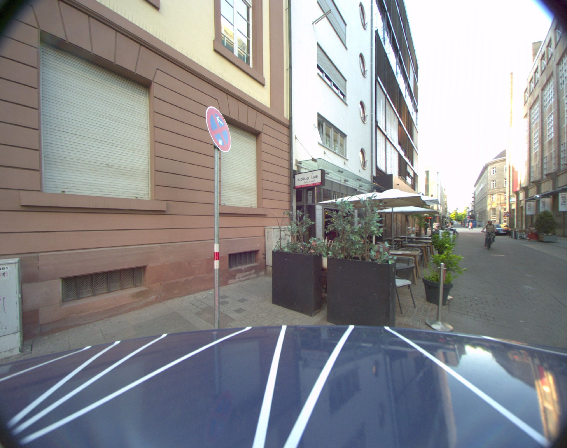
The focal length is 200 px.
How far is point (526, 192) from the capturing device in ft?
83.8

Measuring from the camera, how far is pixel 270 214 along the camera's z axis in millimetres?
5941

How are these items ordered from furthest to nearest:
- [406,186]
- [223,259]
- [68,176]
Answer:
[406,186], [223,259], [68,176]

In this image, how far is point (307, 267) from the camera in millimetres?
3146

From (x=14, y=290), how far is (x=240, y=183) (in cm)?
408

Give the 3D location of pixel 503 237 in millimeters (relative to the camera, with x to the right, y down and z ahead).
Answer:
(23465, 1176, 21375)

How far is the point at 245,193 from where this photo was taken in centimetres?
554

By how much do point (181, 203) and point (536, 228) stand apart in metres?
23.3

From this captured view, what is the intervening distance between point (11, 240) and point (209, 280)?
256 centimetres

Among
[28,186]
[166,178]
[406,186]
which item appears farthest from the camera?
[406,186]

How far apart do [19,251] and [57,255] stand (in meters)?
0.32

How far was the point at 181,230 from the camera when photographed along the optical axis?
4.00 m

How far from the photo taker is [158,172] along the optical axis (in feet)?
12.0

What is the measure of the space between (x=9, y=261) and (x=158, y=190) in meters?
1.96

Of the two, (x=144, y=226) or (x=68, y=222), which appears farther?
(x=144, y=226)

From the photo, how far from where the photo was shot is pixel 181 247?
3978mm

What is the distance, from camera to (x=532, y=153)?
81.2ft

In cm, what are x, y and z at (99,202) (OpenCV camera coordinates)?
(-302, -39, 326)

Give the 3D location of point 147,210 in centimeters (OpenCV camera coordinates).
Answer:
(-241, -27, 350)

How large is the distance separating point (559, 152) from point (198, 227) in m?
30.9

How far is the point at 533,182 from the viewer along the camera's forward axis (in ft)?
72.6

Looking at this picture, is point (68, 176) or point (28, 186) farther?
point (68, 176)

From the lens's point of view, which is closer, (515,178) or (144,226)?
(144,226)
